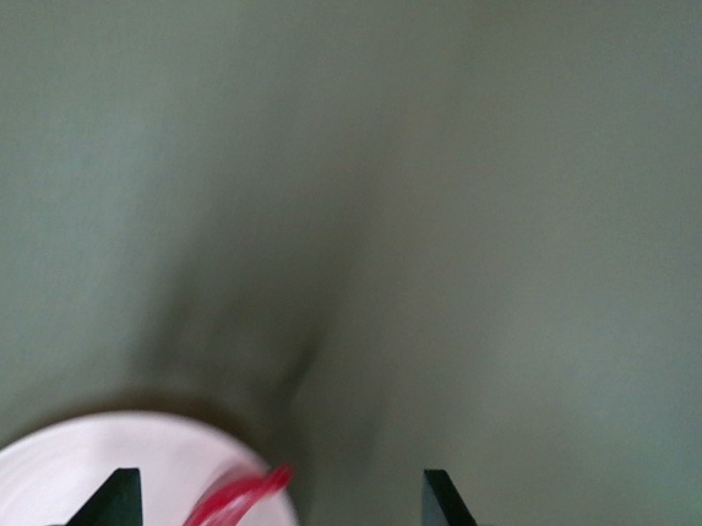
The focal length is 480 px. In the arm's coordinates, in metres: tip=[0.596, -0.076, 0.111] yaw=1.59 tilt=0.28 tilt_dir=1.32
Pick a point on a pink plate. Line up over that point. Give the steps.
Pink plate: at (33, 483)
Where the gripper would land: (243, 377)
Error right in the picture ≈ -0.112 m
Error up in the picture ≈ -0.043 m
Picture right, in the arm's axes = (cos(yaw), sin(yaw)) = (cos(1.59), sin(1.59)) = (-0.019, 1.000)
Picture up, in the arm's axes = (-sin(yaw), cos(yaw)) = (-1.000, -0.019)
Move = error right × picture right + error up × picture up = -0.112 × (-0.019, 1.000) + (-0.043) × (-1.000, -0.019) = (0.045, -0.111) m
Goal = tip + move = (0.596, -0.076) + (0.045, -0.111) = (0.641, -0.187) m
Distance to move = √(0.045² + (-0.111)²) = 0.120 m
Already lined up (within 0.02 m)? 0.120 ≥ 0.02, so no
